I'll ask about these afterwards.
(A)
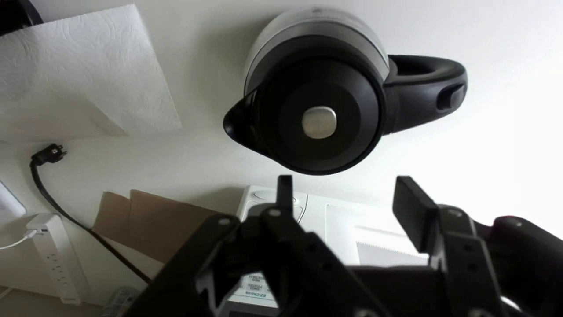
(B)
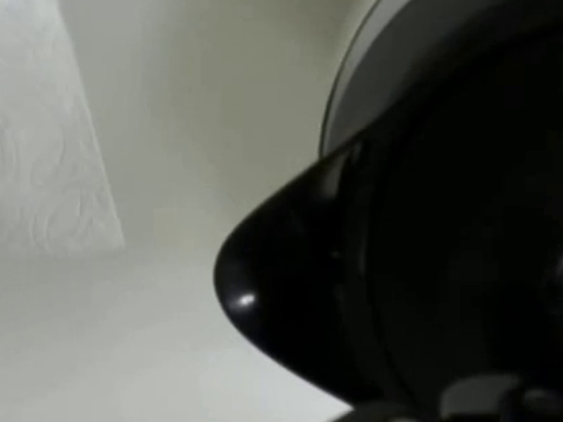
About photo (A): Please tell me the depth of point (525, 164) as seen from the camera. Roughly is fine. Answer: approx. 50 cm
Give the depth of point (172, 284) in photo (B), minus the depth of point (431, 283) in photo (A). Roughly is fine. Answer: 37 cm
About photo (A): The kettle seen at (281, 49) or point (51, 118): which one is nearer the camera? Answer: the kettle seen at (281, 49)
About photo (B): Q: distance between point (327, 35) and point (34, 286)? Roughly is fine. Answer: approx. 19 cm
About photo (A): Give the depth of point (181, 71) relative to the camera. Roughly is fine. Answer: approx. 47 cm
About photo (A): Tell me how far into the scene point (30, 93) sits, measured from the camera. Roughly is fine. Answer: approx. 44 cm
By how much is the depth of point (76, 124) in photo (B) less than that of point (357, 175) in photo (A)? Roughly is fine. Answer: 8 cm
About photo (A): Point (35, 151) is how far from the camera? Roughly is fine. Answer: approx. 55 cm
